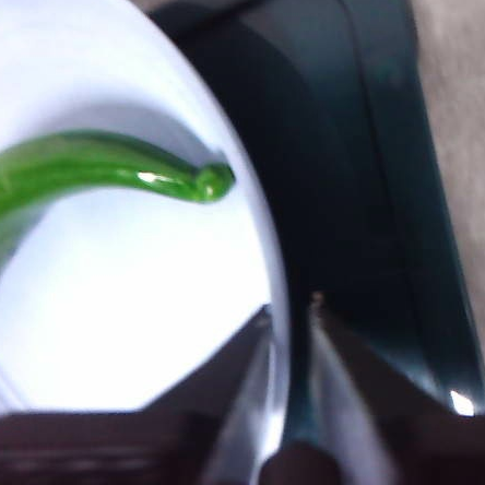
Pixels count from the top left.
How far in front of the end effector tip, along its axis, is the plate @ column 98, row 322?
2 in
How much lateral travel brings the tool tip in line with the pepper @ column 55, row 178?
3 in left
